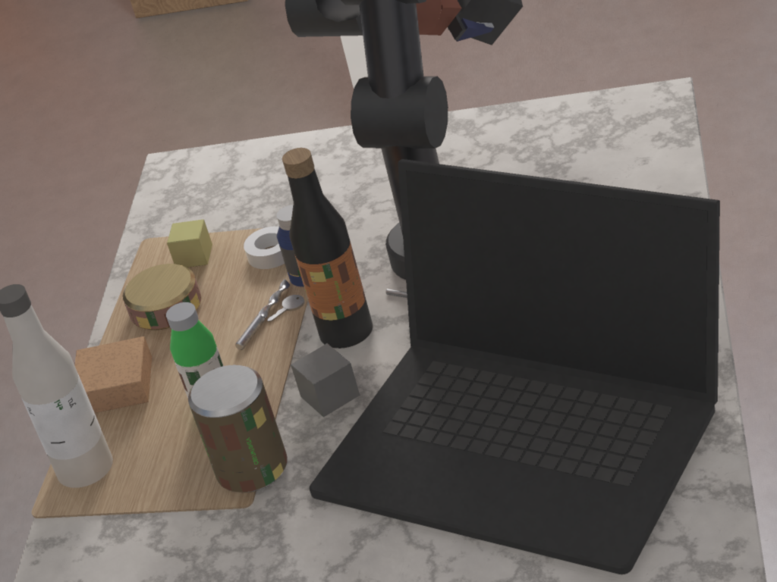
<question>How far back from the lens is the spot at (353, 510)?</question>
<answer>1.64 m.</answer>
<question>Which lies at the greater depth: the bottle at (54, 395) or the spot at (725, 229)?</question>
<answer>The spot at (725, 229).</answer>
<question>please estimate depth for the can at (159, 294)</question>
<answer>1.92 m.</answer>
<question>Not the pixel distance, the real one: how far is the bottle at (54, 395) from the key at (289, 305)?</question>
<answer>0.33 m.</answer>
